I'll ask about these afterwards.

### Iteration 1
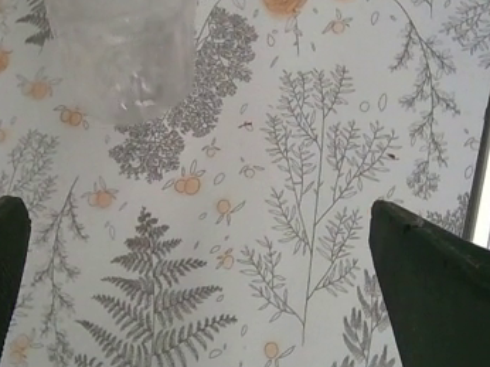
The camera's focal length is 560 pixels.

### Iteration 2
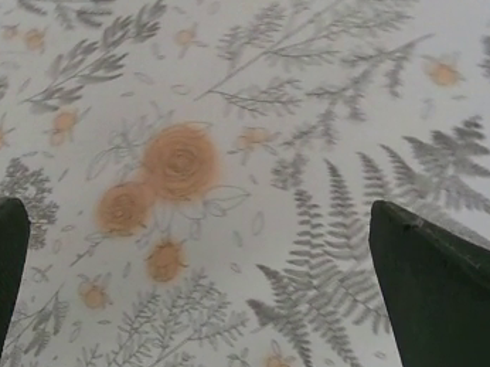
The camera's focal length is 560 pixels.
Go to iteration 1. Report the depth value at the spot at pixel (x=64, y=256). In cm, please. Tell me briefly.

About 36.0 cm.

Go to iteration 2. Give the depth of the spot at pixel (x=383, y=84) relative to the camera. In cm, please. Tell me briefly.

31.4 cm.

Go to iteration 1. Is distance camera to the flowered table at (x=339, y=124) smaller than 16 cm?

No.

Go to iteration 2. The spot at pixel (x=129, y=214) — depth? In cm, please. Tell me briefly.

Approximately 31.6 cm.

